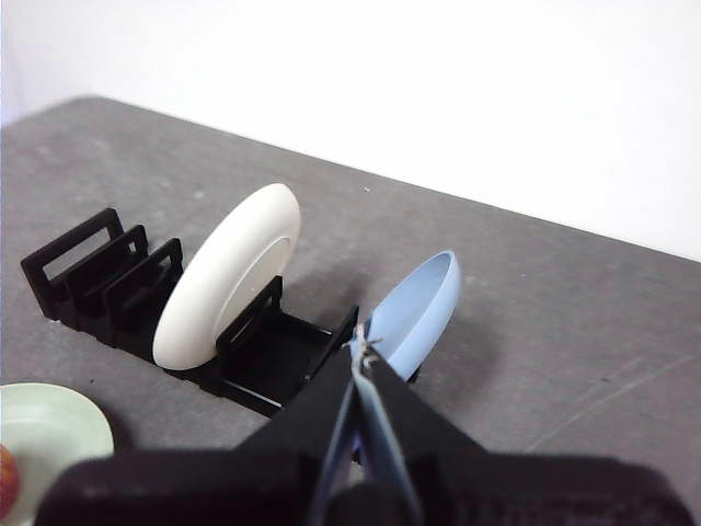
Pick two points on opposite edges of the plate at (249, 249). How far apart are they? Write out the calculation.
Physical size ≈ 18.3 cm
Opposite edges: (157, 364), (292, 194)
Apparent size = √((292 - 157)² + (364 - 194)²) = 217 px
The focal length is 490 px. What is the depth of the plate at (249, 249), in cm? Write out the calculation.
Depth = focal length × physical size / apparent size = 490 × 18.3 / 217 = 41.3 cm
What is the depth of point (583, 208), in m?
0.739
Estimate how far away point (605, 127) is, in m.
0.671
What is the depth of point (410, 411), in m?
0.093
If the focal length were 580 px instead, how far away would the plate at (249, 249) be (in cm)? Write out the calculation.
Depth = focal length × physical size / apparent size = 580 × 18.3 / 217 = 48.9 cm
